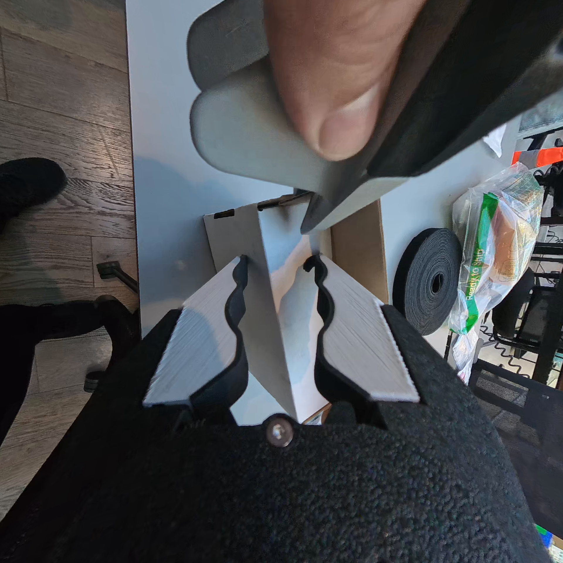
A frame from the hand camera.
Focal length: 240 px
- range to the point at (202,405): 0.06 meters
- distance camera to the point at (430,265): 0.39 meters
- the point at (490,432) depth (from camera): 0.06 meters
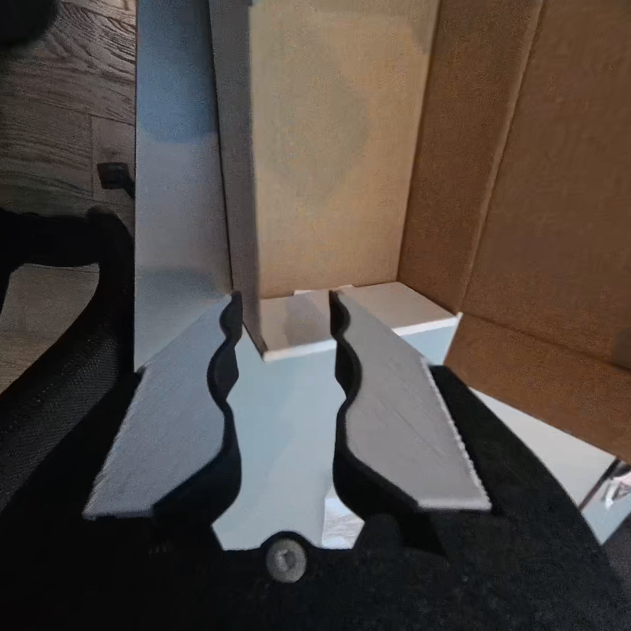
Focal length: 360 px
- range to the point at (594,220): 0.14 meters
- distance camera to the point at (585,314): 0.14 meters
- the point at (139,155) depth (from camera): 0.15 meters
